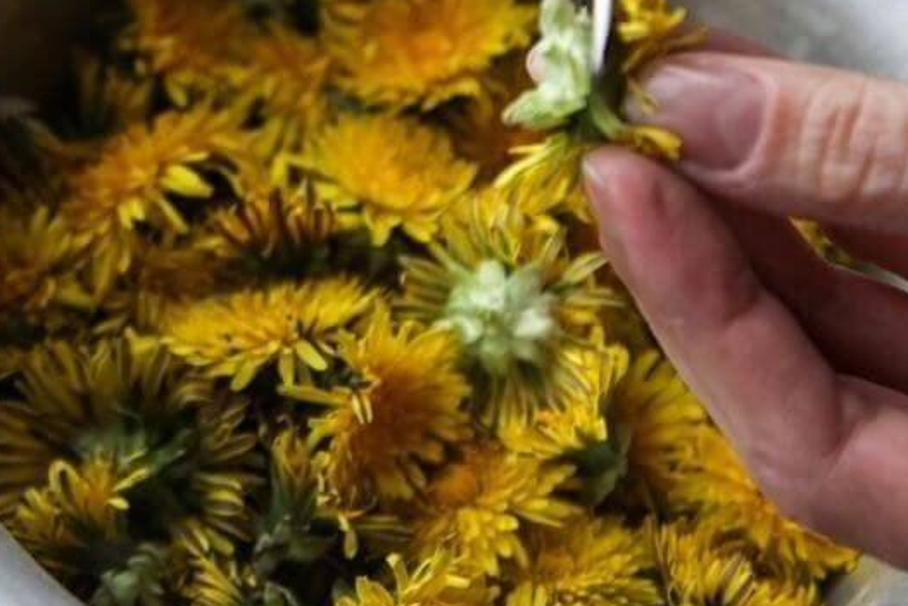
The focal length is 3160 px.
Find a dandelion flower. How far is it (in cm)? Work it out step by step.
Location: (125, 437)
Endpoints: (0, 403), (256, 473)
Apparent span = sqrt((256 - 0)^2 + (473 - 403)^2) = 265 px
Real span: about 3.8 cm
Depth = focal length * real span / apparent span = 3160 * 3.8 / 265 = 45.3 cm
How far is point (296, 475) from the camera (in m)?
0.452
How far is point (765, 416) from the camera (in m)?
0.424
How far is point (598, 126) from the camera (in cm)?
42.5
